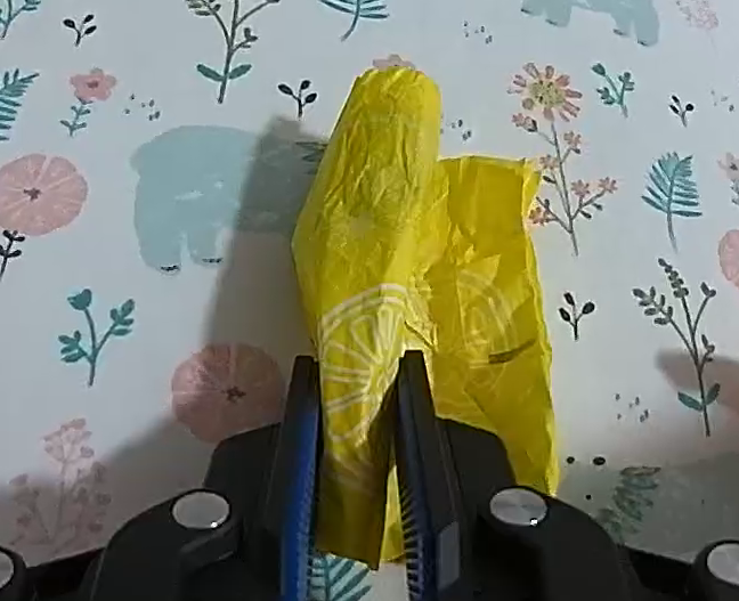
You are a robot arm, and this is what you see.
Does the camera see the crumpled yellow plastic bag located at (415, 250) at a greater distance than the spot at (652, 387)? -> no
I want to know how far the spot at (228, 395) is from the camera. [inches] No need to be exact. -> 5
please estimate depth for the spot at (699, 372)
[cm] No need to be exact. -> 16
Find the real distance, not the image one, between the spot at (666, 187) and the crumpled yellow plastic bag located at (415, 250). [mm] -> 94
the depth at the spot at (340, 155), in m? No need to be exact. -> 0.13
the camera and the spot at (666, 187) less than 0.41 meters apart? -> yes
